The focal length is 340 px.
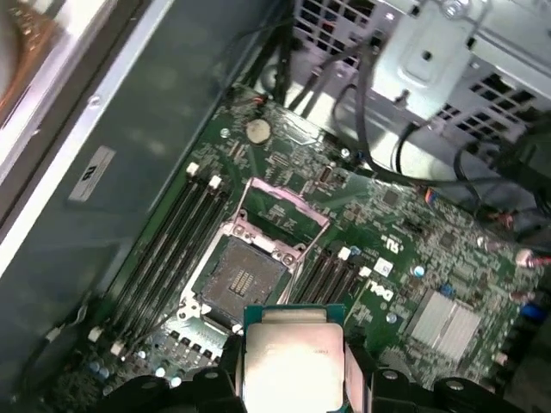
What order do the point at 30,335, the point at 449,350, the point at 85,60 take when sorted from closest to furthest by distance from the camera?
the point at 85,60, the point at 30,335, the point at 449,350

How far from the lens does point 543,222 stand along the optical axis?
0.278 metres

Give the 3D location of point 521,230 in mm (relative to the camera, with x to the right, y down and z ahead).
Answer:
(205, 16, 280)

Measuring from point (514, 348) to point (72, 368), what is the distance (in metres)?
0.358

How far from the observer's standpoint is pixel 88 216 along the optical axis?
0.189 metres

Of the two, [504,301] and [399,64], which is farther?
[504,301]

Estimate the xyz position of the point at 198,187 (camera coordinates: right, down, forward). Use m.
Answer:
(-0.061, -0.019, 0.274)

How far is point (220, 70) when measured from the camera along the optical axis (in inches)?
9.99

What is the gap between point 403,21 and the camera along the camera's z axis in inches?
8.17

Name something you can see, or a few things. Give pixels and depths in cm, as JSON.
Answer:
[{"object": "square cpu socket", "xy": [242, 280], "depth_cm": 27.6}]

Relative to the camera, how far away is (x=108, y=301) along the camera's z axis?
0.275 m

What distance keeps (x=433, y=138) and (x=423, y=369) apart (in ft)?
0.645

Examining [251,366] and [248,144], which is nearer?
[251,366]

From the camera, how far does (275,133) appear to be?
286 millimetres

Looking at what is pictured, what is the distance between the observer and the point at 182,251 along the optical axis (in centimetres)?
27.8

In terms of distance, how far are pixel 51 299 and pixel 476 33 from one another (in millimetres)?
305

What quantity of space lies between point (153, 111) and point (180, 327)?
0.174 m

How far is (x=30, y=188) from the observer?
129 millimetres
